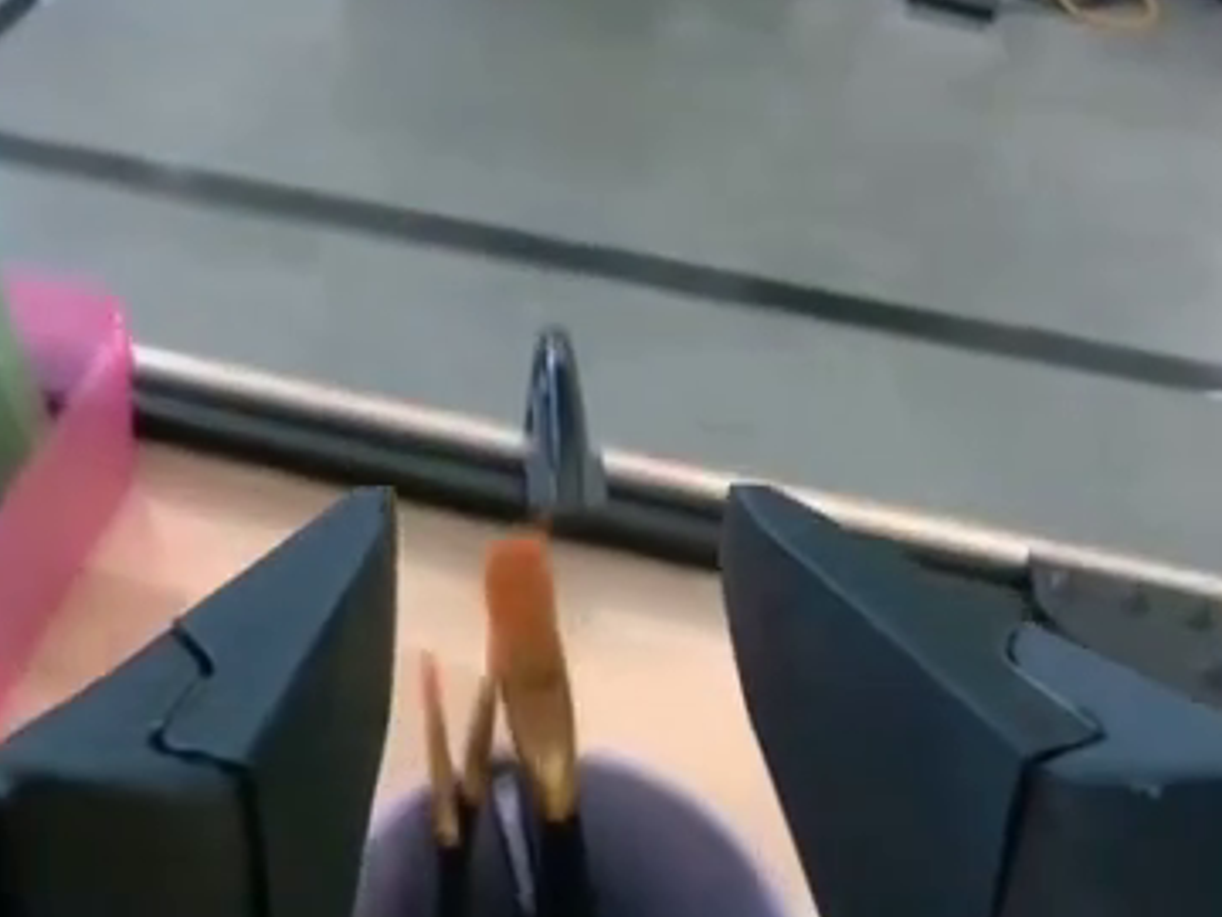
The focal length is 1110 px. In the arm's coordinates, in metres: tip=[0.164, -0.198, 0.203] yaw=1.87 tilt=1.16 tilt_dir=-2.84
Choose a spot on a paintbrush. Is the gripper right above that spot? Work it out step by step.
Paintbrush: at (527, 657)
Going straight down, the gripper lands at: (549, 890)
Gap right in the picture ~ -0.004 m
Gap up in the picture ~ 0.021 m
Picture right, in the arm's axes = (cos(yaw), sin(yaw)) = (cos(1.87), sin(1.87)) = (-0.295, 0.956)
Picture up, in the arm's axes = (-sin(yaw), cos(yaw)) = (-0.956, -0.295)
Move = gap right * picture right + gap up * picture up = -0.004 * (-0.295, 0.956) + 0.021 * (-0.956, -0.295) = (-0.019, -0.010) m
Goal = tip + move = (0.164, -0.198) + (-0.019, -0.010) = (0.145, -0.208) m
Length of the move = sqrt((-0.019)**2 + (-0.010)**2) = 0.021 m
Lined up (within 0.02 m)? 0.021 >= 0.02, so no
